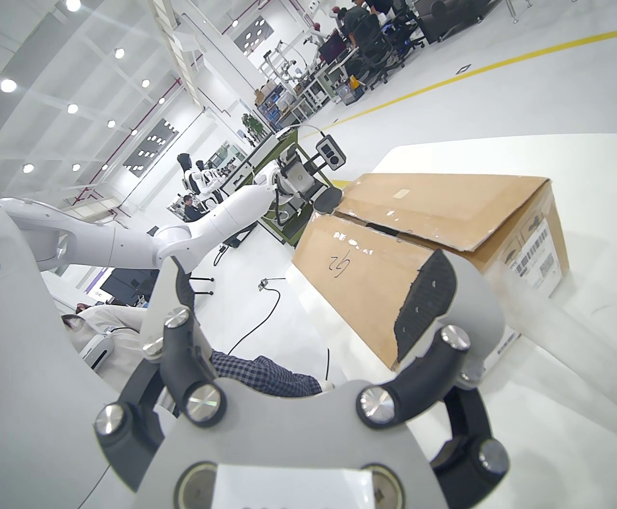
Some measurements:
The camera is separated from point (237,253) by 11.2 ft.
Seen from the camera, point (481,65) lies at a depth of 6.6 ft.
Depth comparison of point (259,52) and point (531,401): the farther is point (259,52).
Seen from the camera, of point (405,254) and point (257,324) the further one is point (257,324).
